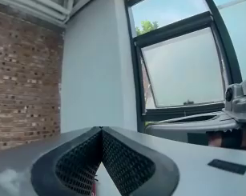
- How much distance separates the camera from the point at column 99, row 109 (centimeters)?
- approx. 125.5cm
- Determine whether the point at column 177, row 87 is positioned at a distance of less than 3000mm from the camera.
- yes
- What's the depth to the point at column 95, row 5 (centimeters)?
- approx. 131.9cm
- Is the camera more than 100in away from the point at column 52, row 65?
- no
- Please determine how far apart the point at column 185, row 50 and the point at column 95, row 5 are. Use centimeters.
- approx. 130.2cm
